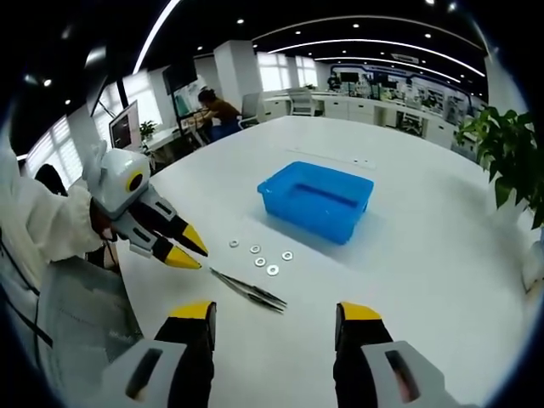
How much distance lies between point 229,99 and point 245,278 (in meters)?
4.056

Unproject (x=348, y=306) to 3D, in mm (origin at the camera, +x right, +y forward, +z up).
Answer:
(43, 90, -54)

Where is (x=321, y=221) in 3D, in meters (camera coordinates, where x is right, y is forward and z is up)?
(0.066, 0.245, -0.009)

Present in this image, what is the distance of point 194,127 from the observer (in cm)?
173.1

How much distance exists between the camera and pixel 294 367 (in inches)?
5.31

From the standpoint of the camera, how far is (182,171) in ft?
1.853

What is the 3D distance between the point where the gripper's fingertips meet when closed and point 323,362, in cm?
10.3

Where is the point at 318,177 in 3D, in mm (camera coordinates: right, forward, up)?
(85, 338, 73)

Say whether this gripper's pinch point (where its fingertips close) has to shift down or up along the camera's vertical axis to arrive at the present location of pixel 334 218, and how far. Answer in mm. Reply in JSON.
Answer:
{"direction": "up", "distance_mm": 58}

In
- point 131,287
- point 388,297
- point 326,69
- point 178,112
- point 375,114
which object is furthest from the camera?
point 326,69

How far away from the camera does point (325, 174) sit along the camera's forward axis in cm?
32.5

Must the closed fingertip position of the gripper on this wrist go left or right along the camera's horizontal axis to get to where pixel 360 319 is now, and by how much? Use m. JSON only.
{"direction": "right", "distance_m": 0.042}

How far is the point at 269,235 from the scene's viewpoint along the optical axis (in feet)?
0.933

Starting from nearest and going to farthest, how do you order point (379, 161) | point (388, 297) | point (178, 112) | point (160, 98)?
point (388, 297)
point (379, 161)
point (178, 112)
point (160, 98)

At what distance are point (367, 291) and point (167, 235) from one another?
0.889 ft

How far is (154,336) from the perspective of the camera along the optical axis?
0.162 meters

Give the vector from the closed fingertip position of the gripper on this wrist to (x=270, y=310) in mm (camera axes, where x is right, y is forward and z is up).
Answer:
(-9, 65, -51)

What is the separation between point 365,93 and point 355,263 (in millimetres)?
4513

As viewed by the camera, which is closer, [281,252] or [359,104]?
[281,252]

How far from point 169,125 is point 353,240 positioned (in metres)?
4.284

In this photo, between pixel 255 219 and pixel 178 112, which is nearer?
pixel 255 219

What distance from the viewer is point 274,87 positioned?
3811 millimetres

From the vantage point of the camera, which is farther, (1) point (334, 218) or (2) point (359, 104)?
(2) point (359, 104)

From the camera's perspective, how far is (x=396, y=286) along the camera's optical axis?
0.180m

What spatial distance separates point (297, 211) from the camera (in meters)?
0.268

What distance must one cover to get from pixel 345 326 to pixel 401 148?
67.7 centimetres

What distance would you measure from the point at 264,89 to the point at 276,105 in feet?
5.808
